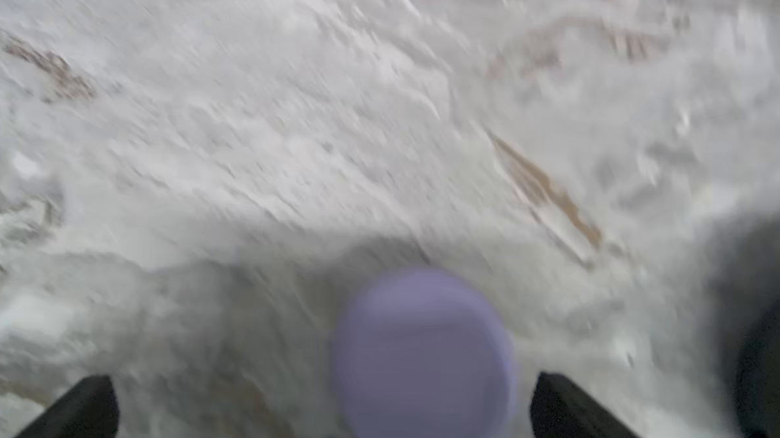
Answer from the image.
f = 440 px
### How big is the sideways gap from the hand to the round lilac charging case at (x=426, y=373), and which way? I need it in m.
right by 0.027 meters

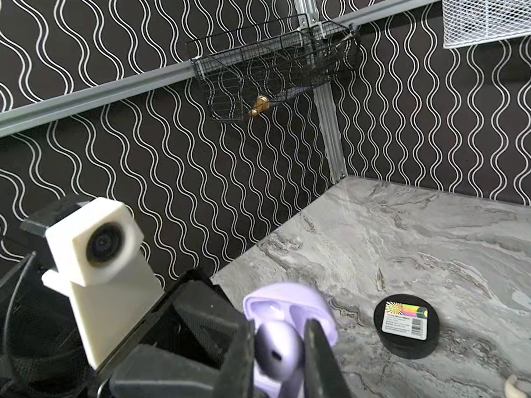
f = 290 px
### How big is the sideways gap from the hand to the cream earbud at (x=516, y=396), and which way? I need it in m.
right by 0.243 meters

